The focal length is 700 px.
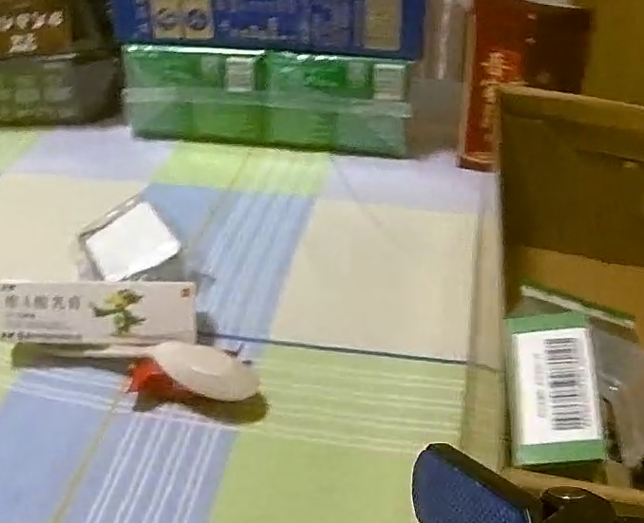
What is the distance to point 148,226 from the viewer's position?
482mm

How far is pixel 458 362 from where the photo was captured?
443 millimetres

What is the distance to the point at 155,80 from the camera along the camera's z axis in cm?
62.3

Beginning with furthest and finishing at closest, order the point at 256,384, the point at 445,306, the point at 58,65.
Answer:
the point at 58,65 → the point at 445,306 → the point at 256,384

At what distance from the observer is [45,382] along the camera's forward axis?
40.7cm

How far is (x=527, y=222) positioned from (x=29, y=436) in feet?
1.24

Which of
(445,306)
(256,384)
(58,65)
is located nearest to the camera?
(256,384)

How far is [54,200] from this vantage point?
572mm

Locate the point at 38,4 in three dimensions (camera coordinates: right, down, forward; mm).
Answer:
(-258, -246, 599)

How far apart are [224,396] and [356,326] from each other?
0.12 meters

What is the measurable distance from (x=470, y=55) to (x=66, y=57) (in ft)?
1.22

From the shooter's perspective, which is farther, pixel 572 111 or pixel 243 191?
pixel 243 191

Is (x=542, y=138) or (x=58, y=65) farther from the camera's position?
(x=58, y=65)

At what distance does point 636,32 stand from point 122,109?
589 millimetres

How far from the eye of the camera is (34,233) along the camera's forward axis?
537 millimetres

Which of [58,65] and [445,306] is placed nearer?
[445,306]

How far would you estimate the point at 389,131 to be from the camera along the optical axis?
0.63 m

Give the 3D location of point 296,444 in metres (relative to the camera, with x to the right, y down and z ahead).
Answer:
(-0.012, 0.101, 0.384)

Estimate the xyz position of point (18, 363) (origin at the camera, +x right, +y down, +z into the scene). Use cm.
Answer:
(-19.2, 6.5, 42.0)

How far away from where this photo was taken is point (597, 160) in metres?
0.48

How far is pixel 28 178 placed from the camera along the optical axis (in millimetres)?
601

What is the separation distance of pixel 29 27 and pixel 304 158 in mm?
290

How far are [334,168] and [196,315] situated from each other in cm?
24.8
